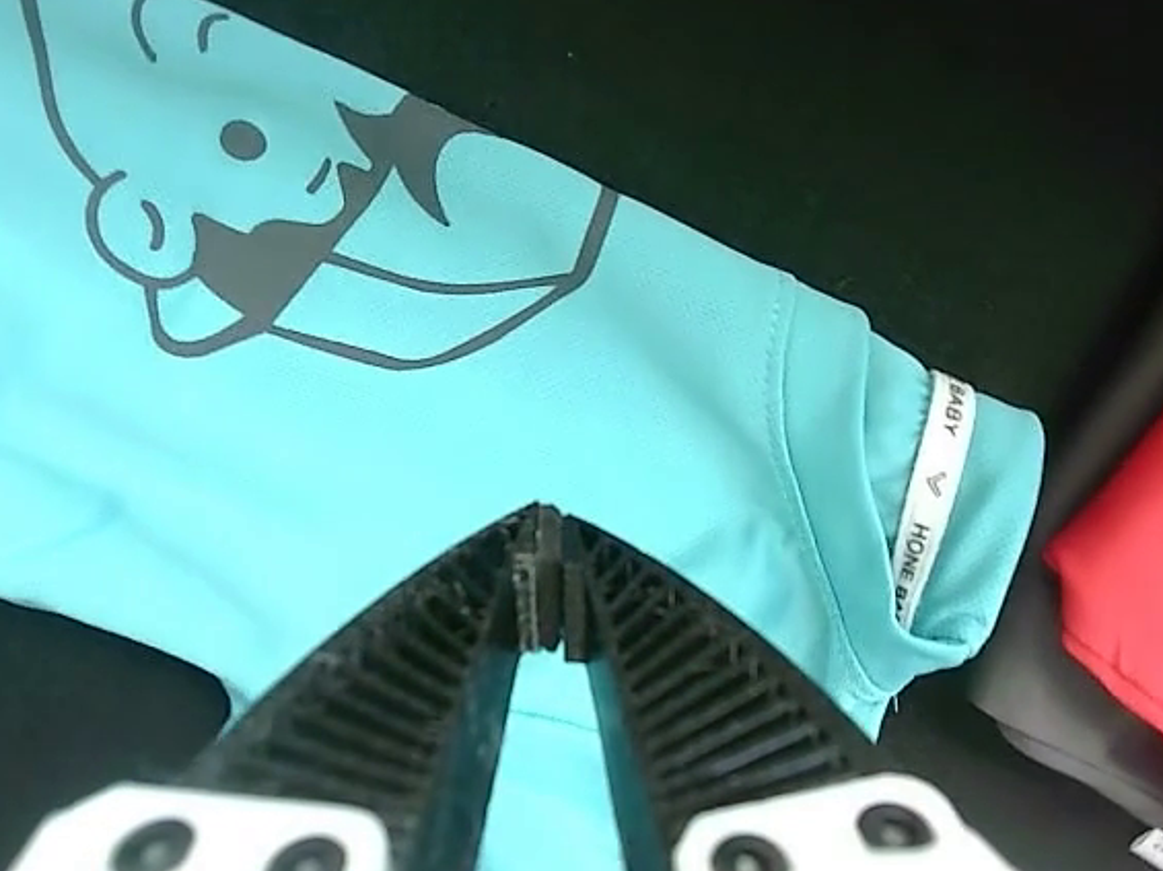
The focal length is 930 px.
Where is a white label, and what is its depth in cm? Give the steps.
Location: (931, 503)
Edge pixels: (903, 626), (956, 381)
Span in the image = √((956 - 903)² + (626 - 381)²) = 251 px
Actual span ≈ 6.0 cm
Depth = focal length × actual span / span in the image = 930 × 6.0 / 251 = 22.2 cm
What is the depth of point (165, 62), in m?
0.22
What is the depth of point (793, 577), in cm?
23.3
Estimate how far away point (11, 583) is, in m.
0.23
